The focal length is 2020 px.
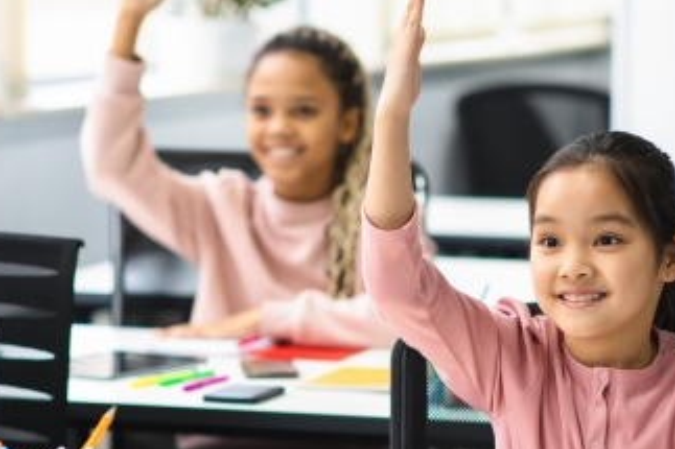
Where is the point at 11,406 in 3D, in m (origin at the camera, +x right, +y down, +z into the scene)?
(-0.47, 0.26, 2.98)

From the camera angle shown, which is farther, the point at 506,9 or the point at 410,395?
the point at 506,9

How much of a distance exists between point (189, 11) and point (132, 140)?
6.48 feet

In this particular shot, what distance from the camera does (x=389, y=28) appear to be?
21.3 feet

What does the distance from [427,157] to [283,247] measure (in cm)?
313

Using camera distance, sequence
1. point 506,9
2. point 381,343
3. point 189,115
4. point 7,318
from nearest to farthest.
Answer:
point 7,318
point 381,343
point 189,115
point 506,9

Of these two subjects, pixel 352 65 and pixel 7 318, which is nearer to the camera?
pixel 7 318

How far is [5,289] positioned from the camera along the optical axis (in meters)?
3.03

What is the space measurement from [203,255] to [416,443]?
141 centimetres

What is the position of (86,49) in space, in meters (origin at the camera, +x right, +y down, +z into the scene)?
(-0.68, -0.47, 5.50)

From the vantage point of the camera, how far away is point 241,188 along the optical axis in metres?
3.98

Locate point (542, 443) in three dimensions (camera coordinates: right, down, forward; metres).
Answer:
(0.25, 0.27, 2.45)

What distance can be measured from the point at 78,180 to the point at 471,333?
2.68 meters

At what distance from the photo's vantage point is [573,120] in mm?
6818

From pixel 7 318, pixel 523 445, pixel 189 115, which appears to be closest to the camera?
pixel 523 445

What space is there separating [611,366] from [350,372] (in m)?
0.97

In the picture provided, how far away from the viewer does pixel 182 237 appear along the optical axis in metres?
3.95

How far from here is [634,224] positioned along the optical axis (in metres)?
2.39

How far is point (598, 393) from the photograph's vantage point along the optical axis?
2.43 m

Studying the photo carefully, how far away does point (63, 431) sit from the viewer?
2.93m

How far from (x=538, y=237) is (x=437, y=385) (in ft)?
0.99

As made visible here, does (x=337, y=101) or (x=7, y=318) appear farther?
(x=337, y=101)

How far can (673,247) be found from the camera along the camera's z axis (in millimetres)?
2449
